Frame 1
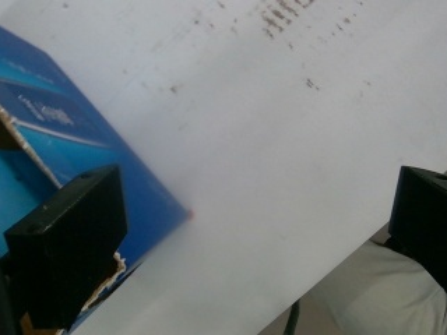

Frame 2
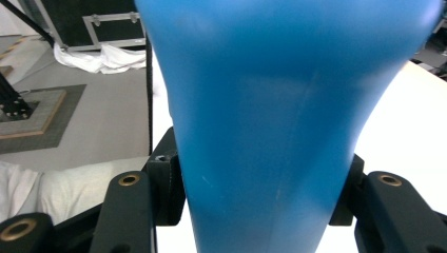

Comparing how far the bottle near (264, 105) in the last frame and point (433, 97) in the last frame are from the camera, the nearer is the bottle near (264, 105) in the last frame.
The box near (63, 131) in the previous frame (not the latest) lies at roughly 9 in from the camera.
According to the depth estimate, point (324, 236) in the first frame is 12 in from the camera.
